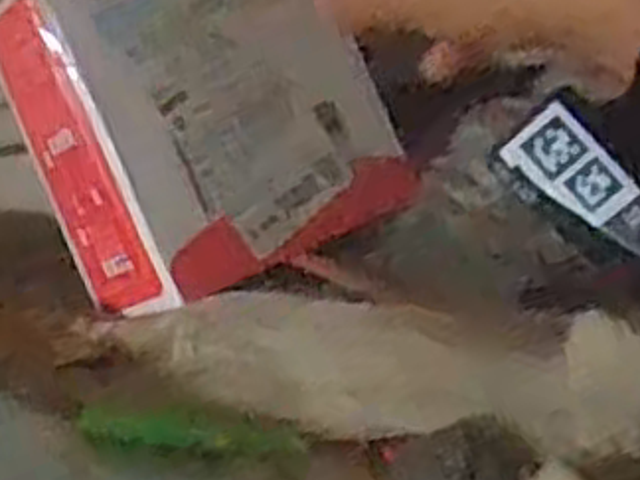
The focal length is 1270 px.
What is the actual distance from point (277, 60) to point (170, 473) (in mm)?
218

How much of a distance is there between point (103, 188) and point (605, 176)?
0.241m

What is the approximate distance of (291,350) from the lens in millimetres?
533

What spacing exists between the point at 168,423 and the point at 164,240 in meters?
0.084

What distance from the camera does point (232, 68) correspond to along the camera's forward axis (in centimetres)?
59.3

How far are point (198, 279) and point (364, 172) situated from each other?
13.4 cm

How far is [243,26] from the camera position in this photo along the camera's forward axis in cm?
60.0

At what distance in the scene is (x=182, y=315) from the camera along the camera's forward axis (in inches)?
21.54

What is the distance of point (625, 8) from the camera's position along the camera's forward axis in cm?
41.2

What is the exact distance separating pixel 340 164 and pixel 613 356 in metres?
0.210

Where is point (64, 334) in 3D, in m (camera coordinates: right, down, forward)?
(-0.112, 0.042, 0.552)

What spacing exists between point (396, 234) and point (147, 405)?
16.3 centimetres

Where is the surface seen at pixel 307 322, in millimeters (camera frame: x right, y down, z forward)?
(-6, 35, 543)

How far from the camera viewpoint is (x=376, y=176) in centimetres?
64.8

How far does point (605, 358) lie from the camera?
1.448ft

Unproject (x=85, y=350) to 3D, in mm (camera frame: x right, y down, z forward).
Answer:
(-101, 48, 544)

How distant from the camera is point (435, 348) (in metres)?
0.511

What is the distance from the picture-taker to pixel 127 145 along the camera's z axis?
55.3cm
